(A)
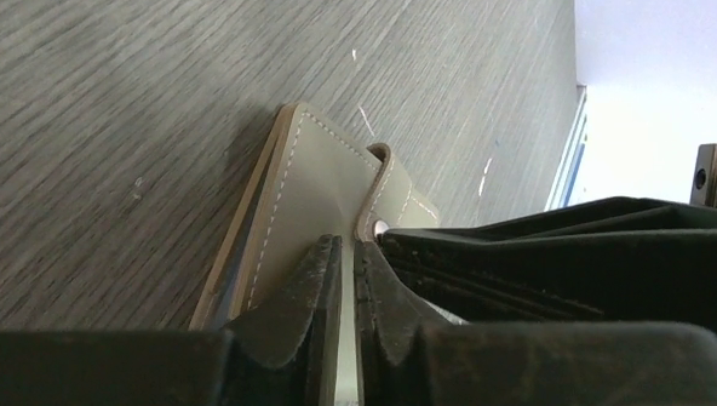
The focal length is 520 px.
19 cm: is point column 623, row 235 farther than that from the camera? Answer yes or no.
no
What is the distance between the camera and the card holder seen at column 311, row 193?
14.1 cm
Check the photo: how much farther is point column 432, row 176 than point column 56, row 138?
15.5 cm
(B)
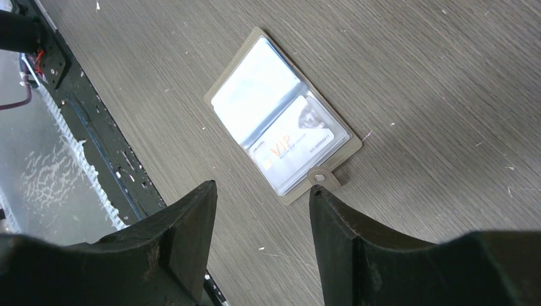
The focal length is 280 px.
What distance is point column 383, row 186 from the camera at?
24.4 cm
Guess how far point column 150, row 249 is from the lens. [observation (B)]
6.6 cm
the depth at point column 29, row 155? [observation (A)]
9.2 cm
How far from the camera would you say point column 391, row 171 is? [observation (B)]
23.9 cm
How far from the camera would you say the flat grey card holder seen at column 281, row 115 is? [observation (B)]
27.5 cm
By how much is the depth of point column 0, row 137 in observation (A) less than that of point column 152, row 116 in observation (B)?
29.3 cm
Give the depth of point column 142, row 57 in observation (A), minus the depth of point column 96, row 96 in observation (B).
-33.1 cm
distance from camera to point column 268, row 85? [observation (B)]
27.2 cm
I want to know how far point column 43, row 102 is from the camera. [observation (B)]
51.7 cm
